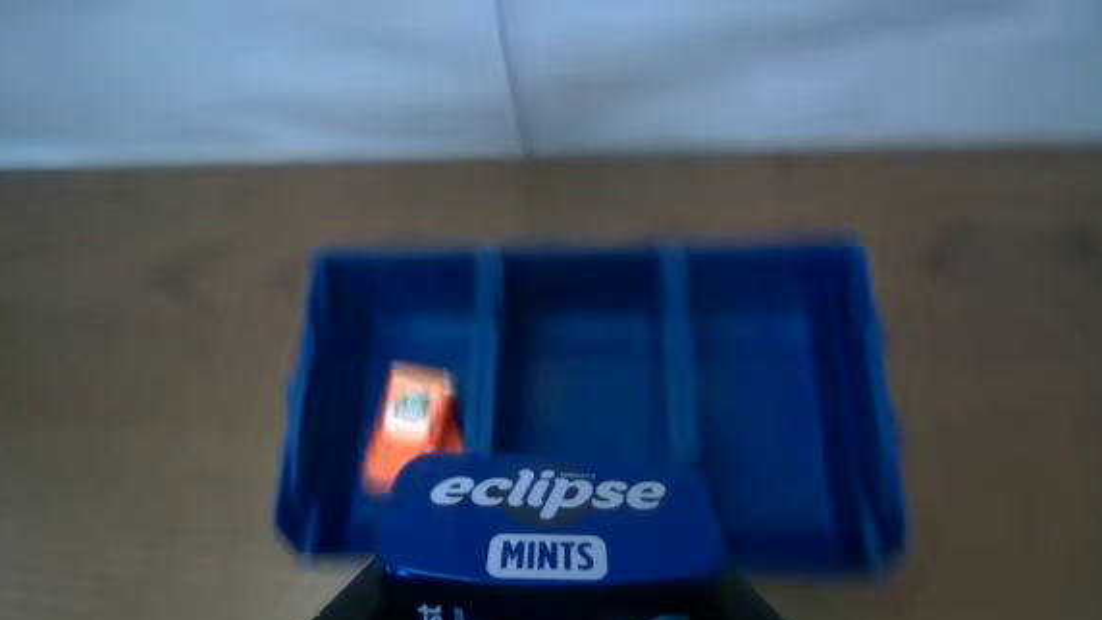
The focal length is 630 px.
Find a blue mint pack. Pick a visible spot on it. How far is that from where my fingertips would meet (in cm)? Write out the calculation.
Where the fingertips would meet: at (565, 546), depth ≈ 9.9 cm
Blue mint pack: at (551, 559), depth ≈ 6.6 cm
Forward = object depth − fingertip depth = 6.6 − 9.9 = -3.3 cm
Right of the fingertips ≈ -0.1 cm
Down from the fingertips ≈ -0.9 cm
Distance = √(forward² + right² + down²) = √((-3.3)² + (-0.1)² + (-0.9)²) = 3.4 cm
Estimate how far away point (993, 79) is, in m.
0.375
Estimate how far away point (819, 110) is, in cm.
40.5
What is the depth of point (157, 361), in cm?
42.7
